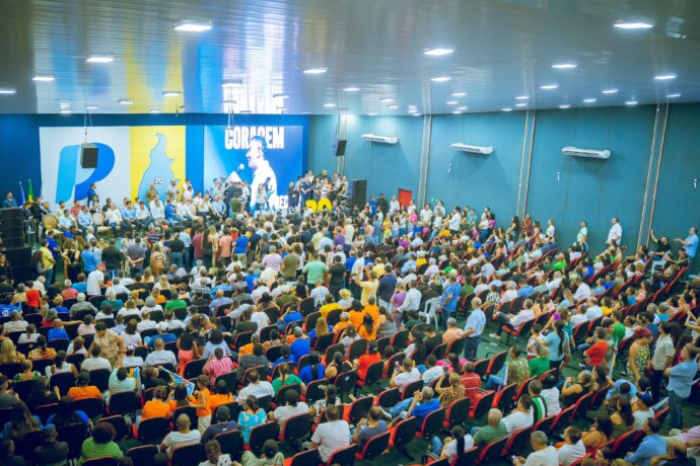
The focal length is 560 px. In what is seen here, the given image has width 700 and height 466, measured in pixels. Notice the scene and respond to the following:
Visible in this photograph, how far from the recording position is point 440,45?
5773 mm

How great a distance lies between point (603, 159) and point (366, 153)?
38.5 ft

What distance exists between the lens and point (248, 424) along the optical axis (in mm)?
6159

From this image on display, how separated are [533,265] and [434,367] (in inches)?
345

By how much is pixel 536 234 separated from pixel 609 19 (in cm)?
1331

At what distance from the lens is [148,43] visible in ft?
17.6

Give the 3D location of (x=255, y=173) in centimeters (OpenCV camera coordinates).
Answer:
(-441, -276, 2574)

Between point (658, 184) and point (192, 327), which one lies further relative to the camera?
point (658, 184)

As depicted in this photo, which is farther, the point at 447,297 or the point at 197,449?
the point at 447,297

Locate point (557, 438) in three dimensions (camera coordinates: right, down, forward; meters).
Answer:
(2.80, 2.77, 7.62)

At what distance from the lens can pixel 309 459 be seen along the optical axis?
5.71 meters

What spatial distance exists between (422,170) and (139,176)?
454 inches

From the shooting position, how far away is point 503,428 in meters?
6.21

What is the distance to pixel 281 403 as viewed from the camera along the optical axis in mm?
6813

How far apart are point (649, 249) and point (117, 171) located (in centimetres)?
1858

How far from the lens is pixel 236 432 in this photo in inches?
228

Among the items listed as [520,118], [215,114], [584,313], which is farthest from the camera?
[215,114]

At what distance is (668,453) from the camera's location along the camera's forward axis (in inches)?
223

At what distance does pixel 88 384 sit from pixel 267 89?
6.44 meters

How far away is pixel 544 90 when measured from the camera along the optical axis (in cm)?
1130

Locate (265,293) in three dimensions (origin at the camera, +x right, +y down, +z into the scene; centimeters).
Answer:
(-150, 106, 981)

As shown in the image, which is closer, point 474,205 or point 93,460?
point 93,460

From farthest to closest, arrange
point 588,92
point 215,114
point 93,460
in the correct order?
1. point 215,114
2. point 588,92
3. point 93,460
